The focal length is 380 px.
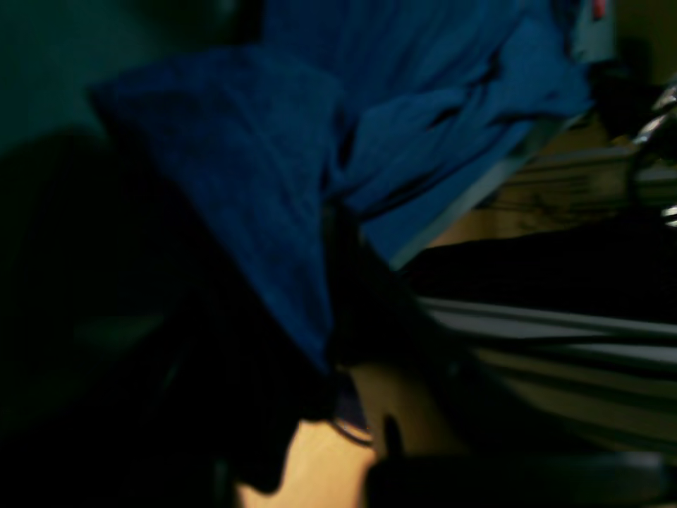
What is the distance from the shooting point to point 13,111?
81 millimetres

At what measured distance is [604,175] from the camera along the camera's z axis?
90.3 centimetres

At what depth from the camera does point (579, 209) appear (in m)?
0.975

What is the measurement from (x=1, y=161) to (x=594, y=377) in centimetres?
29.9

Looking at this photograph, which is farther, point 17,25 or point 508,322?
point 508,322

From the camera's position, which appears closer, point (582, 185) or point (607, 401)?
point (607, 401)

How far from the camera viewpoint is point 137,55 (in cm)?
9.9

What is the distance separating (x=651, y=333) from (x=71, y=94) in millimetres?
329

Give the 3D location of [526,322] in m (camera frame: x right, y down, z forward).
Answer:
(0.138, 0.050, 0.294)

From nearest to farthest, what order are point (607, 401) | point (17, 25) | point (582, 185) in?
point (17, 25), point (607, 401), point (582, 185)

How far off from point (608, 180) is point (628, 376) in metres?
0.827

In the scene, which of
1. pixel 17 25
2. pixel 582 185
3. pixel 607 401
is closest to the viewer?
pixel 17 25

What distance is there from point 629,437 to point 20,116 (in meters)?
0.322

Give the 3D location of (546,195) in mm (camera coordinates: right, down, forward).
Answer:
(521, -148, 1011)

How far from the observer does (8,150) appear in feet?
0.265

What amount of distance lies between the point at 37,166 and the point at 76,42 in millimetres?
33

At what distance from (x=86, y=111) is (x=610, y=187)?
41.86 inches

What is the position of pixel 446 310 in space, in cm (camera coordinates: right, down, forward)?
(8.9, 4.7, 33.0)

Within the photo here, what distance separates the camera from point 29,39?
82 mm

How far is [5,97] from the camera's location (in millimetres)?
79

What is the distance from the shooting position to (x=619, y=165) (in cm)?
87.5

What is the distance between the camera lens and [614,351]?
0.249m
